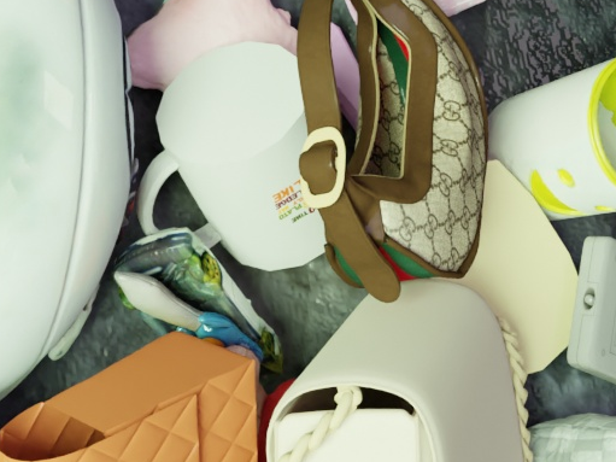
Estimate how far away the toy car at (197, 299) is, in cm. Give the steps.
Edges: (167, 228), (269, 373)
True size ≈ 8.8 cm
Apparent size = √((269 - 167)² + (373 - 228)²) = 177 px
Focal length ≈ 1110 px
Depth = focal length · true size / apparent size = 1110 · 8.8 / 177 = 55.2 cm
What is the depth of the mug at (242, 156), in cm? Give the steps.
Edges: (248, 42), (248, 267)
True size ≈ 11.1 cm
Apparent size = 267 - 42 = 225 px
Depth = focal length · true size / apparent size = 1110 · 11.1 / 225 = 54.8 cm
